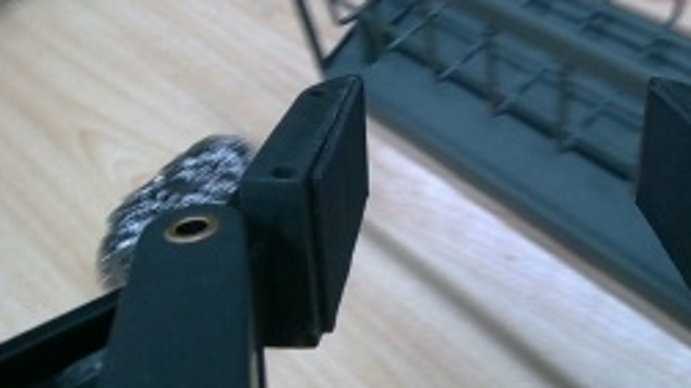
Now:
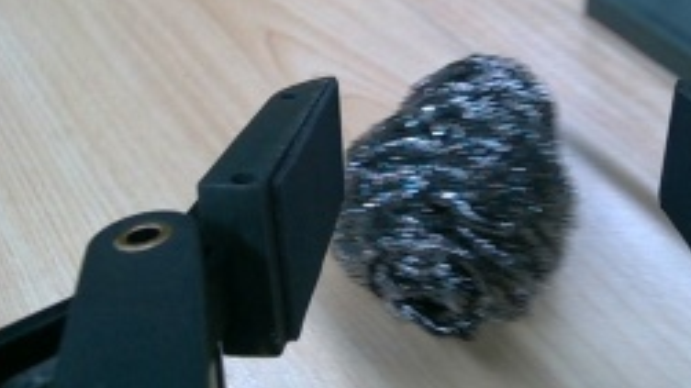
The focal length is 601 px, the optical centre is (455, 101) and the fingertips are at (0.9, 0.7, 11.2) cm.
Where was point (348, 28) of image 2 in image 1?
[146, 121]
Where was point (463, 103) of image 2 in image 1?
[187, 173]
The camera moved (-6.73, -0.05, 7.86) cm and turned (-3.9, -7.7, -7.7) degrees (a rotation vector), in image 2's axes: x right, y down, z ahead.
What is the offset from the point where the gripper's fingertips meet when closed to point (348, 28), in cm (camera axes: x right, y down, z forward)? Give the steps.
Match in image 1: (146, 121)
Lens distortion: small
With the camera's turn undone = (146, 121) rotated by (3.9, 7.7, 7.7) degrees = (244, 46)
Parallax in x = 244 − 348 = -104 px
Pixels from centre = 244 − 455 = -211 px
Depth = (focal length × move right − pixels from centre × move ahead) ÷ parallax = (601 × (-6.73) − (-211) × 7.86) ÷ (-104) = (-4044.73 − (-1658.46)) ÷ (-104) = -2386.27 ÷ (-104) = 22.9 cm
Right of the camera = (x − centre x) × depth ÷ focal length = (348 − 455) × 22.9 ÷ 601 = -4.1 cm
Down from the camera = (y − centre y) × depth ÷ focal length = (28 − 101) × 22.9 ÷ 601 = -2.8 cm
Offset = (right, down, depth) − fingertips = (-4.1, -2.8, 22.9) − (0.9, 0.7, 11.2) = (-5.0, -3.5, 11.7) cm
Between the fingers? no
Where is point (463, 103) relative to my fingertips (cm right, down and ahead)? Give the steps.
Match in image 1: (187, 173)
Lens distortion: small
With the camera's turn undone = (187, 173) rotated by (3.9, 7.7, 7.7) degrees = (275, 100)
Parallax in x = 275 − 463 = -188 px
Pixels from centre = 275 − 455 = -180 px
Depth = (focal length × move right − pixels from centre × move ahead) ÷ parallax = (601 × (-6.73) − (-180) × 7.86) ÷ (-188) = (-4044.73 − (-1414.8)) ÷ (-188) = -2629.93 ÷ (-188) = 14.0 cm
Right of the camera = (x − centre x) × depth ÷ focal length = (463 − 455) × 14.0 ÷ 601 = 0.2 cm
Down from the camera = (y − centre y) × depth ÷ focal length = (103 − 101) × 14.0 ÷ 601 = 0.0 cm
Offset = (right, down, depth) − fingertips = (0.2, 0.0, 14.0) − (0.9, 0.7, 11.2) = (-0.7, -0.7, 2.8) cm
Between the fingers? no
